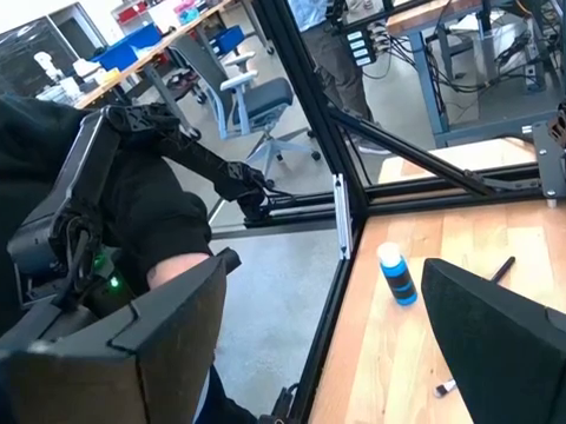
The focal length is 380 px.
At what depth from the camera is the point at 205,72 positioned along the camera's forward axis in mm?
2493

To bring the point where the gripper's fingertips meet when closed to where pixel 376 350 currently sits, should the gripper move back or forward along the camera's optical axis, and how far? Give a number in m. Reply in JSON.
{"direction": "forward", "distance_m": 0.407}

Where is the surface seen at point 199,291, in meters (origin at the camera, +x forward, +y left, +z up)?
(0.084, 0.018, -0.017)

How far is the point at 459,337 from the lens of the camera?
0.086m

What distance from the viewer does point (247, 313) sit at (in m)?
1.885

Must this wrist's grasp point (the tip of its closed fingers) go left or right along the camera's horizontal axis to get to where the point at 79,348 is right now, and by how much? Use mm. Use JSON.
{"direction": "left", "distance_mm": 45}

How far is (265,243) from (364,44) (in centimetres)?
119.8

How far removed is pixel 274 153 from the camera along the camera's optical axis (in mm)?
2955

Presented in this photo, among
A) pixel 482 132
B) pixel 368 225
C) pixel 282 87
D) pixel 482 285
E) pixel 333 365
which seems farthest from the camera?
pixel 282 87

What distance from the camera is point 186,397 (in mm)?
80

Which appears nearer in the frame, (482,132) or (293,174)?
(482,132)

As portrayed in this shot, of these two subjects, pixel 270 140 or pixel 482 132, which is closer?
pixel 482 132

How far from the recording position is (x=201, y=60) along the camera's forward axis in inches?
99.51

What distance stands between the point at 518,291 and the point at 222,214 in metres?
2.389

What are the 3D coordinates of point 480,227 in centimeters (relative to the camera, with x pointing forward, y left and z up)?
(59.3, -31.1, -2.5)

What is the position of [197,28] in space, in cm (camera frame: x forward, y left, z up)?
(469.9, 104.8, 225.4)

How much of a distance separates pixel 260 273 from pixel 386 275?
159.9cm

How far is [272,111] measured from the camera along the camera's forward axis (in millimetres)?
2615

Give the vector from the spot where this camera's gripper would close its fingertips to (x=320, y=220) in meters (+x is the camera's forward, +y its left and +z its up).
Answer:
(0.674, -0.063, 0.000)

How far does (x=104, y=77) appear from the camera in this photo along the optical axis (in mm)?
3391

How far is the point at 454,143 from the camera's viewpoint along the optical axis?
75.45 inches

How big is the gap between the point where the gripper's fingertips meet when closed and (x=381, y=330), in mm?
468

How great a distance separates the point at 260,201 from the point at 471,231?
0.432 m

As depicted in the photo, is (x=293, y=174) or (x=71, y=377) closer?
(x=71, y=377)

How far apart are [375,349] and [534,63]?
211.4cm

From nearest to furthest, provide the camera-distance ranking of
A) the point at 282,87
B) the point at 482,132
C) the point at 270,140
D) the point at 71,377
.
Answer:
the point at 71,377, the point at 482,132, the point at 282,87, the point at 270,140

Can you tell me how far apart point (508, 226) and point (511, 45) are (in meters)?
2.261
